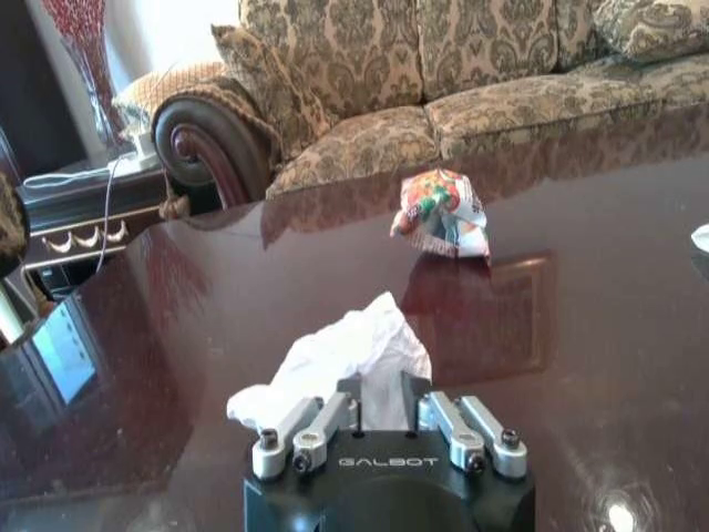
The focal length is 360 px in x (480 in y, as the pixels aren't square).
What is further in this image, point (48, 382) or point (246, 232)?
point (246, 232)

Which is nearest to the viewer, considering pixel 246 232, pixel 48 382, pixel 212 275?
pixel 48 382

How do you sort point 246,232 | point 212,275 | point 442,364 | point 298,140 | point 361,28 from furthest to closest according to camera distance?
point 361,28, point 298,140, point 246,232, point 212,275, point 442,364

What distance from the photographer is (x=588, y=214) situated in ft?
1.243

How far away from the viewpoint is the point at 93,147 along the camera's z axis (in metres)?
2.018

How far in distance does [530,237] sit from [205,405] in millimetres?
324

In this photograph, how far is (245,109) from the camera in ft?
3.629

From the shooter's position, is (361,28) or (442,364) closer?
(442,364)

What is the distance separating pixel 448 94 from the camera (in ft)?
4.805

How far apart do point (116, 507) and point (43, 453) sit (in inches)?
4.01

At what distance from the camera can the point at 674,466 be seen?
17.5 cm

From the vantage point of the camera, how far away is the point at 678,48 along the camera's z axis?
102.0 cm

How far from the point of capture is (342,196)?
1.930ft

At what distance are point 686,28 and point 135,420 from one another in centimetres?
145.1

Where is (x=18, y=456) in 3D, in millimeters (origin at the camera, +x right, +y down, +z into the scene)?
(-263, 107, 278)

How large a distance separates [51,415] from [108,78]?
6.248ft

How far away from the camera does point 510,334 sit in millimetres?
267

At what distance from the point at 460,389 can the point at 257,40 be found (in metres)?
1.166

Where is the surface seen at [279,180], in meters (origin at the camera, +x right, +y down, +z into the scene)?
(-0.234, -0.208, 1.085)

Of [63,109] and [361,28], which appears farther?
[63,109]

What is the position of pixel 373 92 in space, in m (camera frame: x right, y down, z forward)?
(0.068, -0.557, 1.486)

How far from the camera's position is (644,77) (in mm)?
1029

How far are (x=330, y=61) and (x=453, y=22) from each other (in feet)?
1.648
